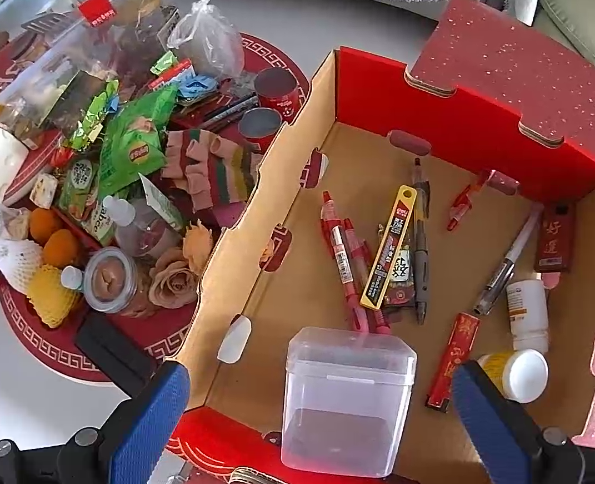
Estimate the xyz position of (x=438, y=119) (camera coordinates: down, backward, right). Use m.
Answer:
(-0.096, -0.234, 0.106)

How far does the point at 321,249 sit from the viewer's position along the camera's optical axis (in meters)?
0.257

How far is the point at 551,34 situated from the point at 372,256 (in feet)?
2.910

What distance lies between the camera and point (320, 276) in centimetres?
25.0

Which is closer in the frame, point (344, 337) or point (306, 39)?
point (344, 337)

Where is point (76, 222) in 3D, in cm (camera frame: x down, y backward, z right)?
(-3.8, -46.5, -35.5)

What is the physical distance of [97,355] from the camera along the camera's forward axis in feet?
1.389

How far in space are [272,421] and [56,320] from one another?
394 mm

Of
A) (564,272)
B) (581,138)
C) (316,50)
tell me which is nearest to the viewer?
(564,272)

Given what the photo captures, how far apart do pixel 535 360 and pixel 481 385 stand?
0.390 feet

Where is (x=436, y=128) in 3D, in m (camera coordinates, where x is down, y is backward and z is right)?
(-0.091, -0.244, 0.108)

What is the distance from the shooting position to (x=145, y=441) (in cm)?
7.3

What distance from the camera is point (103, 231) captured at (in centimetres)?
44.1

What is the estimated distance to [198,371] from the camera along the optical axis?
0.200 m

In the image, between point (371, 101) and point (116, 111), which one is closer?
point (371, 101)

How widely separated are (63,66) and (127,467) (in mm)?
660

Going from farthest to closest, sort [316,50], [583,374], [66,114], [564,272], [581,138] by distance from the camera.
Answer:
[316,50]
[66,114]
[581,138]
[564,272]
[583,374]

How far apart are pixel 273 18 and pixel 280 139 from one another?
108.2 cm

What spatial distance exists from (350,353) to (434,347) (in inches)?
3.97

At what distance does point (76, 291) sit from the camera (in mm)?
424

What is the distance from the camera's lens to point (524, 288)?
0.204 meters

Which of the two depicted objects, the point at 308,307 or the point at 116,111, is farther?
the point at 116,111

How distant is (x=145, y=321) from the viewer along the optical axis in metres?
0.430
